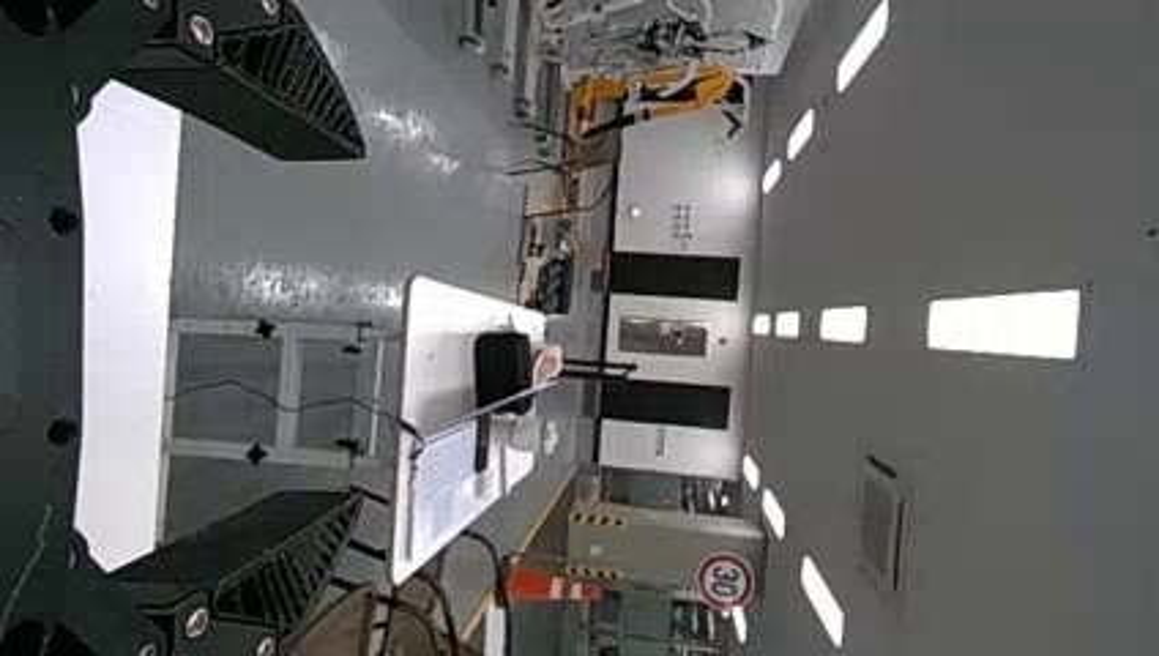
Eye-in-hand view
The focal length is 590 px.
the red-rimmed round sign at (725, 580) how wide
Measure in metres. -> 0.423 metres
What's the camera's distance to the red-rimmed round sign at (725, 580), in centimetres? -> 460.0 centimetres
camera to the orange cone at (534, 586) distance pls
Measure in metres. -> 4.564 metres
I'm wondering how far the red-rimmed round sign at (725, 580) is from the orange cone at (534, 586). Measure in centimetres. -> 149.1 centimetres
